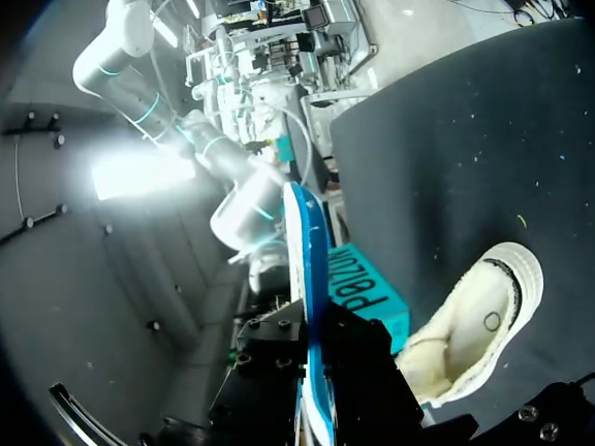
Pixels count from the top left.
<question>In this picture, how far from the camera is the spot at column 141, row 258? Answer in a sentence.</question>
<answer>The distance between the lens and the spot at column 141, row 258 is 240 cm.</answer>
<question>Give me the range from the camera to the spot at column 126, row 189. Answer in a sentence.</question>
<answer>The camera sees the spot at column 126, row 189 at a depth of 227 cm.</answer>
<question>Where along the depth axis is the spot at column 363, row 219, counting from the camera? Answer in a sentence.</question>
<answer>The picture puts the spot at column 363, row 219 at a depth of 57 cm.</answer>
